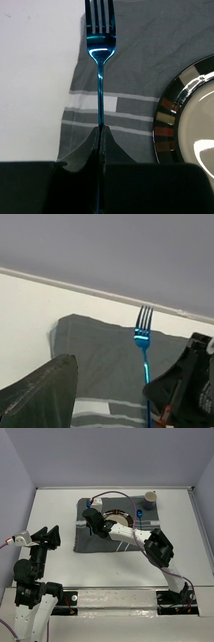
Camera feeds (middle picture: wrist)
the spot at pixel (192, 377) distance to camera (inches):
14
the spot at pixel (122, 371)–the spot at pixel (32, 414) distance (inches):
21
nearer the camera, the spot at pixel (32, 414) or the spot at pixel (135, 420):
spot at pixel (32, 414)
the spot at pixel (122, 371) z-depth (inches):
25
the spot at pixel (17, 215) distance from the spot at pixel (192, 377) (inches):
20
distance from camera to the spot at pixel (97, 340) (inches):
27
